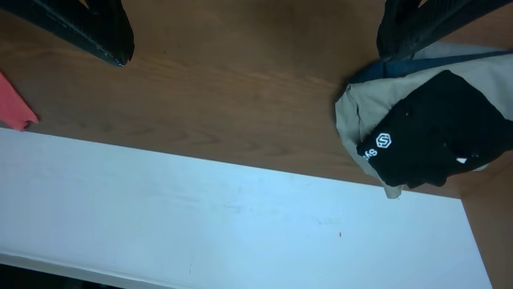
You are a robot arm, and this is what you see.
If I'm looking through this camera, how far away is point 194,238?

About 657 mm

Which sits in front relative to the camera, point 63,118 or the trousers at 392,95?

The trousers at 392,95

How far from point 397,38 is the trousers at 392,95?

About 377 mm

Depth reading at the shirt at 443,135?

About 405 mm

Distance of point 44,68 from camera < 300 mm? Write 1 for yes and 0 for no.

0

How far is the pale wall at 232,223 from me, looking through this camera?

About 684 mm

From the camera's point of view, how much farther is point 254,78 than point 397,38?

About 462 mm

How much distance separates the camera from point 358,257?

About 648 mm

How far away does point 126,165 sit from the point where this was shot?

About 777 mm

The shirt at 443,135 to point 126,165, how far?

About 780 mm

